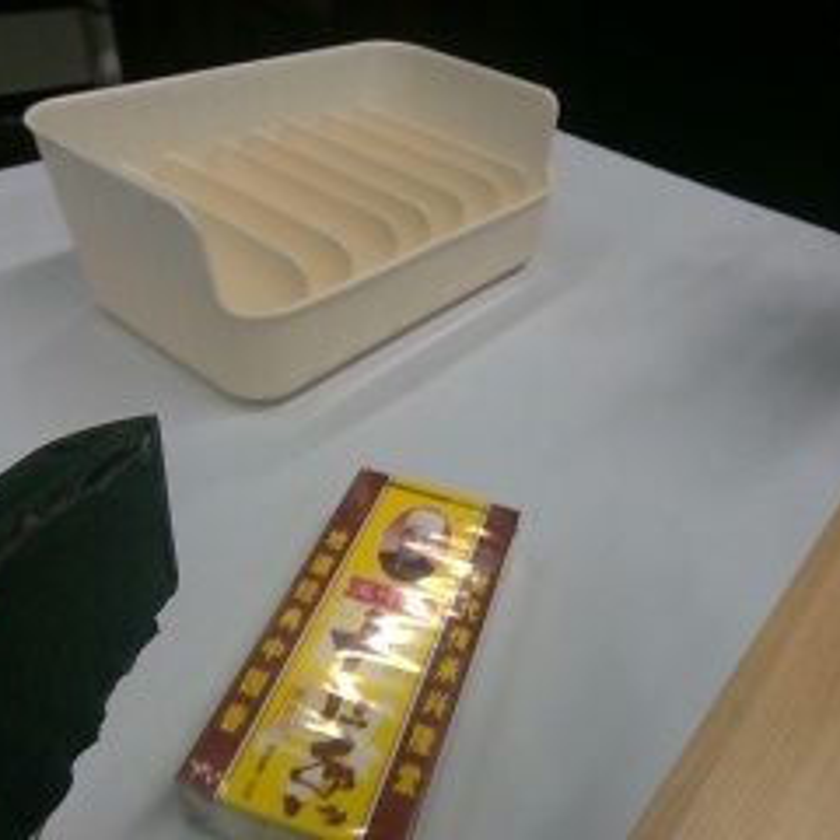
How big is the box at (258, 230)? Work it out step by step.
Real size ≈ 24.6 cm
Opposite edges: (80, 263), (552, 177)
Apparent size = √((552 − 80)² + (263 − 177)²) = 480 px
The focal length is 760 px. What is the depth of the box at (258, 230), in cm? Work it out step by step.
Distance from the camera = focal length × real size / apparent size = 760 × 24.6 / 480 = 39.0 cm
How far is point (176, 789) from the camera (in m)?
0.183
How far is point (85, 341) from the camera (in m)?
0.347
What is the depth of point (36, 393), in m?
0.315
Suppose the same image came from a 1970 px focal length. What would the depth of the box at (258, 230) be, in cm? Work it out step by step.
Distance from the camera = focal length × real size / apparent size = 1970 × 24.6 / 480 = 101.0 cm
